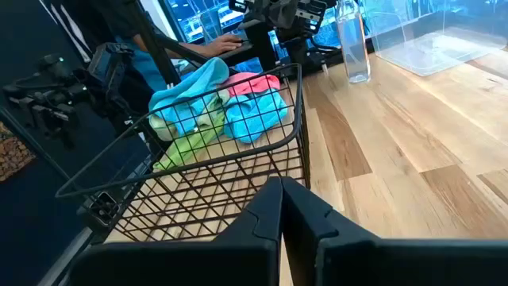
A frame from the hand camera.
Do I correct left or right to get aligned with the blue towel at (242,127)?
Left.

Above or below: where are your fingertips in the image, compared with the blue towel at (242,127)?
Below.

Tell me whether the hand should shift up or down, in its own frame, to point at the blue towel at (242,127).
Down.

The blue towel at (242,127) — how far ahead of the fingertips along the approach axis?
Approximately 39.5 cm.

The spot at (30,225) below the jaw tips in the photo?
Yes.

